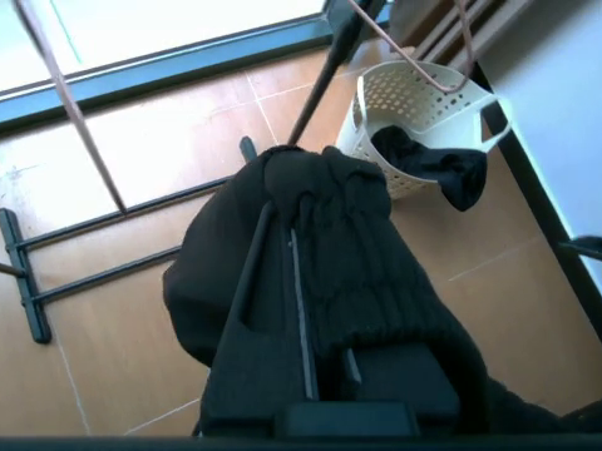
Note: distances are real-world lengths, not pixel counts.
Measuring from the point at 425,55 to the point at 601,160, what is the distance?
66.7cm

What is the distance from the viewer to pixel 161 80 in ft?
4.38

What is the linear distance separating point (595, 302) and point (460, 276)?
0.50 metres

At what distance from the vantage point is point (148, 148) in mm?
1308

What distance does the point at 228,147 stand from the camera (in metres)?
1.38

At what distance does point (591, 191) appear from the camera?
1418 millimetres

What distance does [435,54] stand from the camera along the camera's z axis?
1.47 metres

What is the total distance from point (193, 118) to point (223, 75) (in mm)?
202

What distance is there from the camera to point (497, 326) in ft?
4.75

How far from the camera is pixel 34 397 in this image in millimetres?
1066

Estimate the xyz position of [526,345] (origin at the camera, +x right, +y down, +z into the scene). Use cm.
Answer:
(77.3, 41.4, 145.9)

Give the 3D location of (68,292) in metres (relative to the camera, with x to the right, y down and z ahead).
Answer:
(-0.677, 0.195, 1.143)

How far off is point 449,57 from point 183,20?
3.076ft

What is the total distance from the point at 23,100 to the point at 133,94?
1.070 ft

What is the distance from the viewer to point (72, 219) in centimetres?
119.6

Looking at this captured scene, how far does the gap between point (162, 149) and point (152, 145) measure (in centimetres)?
3.5

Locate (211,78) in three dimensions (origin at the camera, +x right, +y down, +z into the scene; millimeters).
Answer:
(-318, -519, 1423)

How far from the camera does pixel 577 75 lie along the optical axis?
1.32m
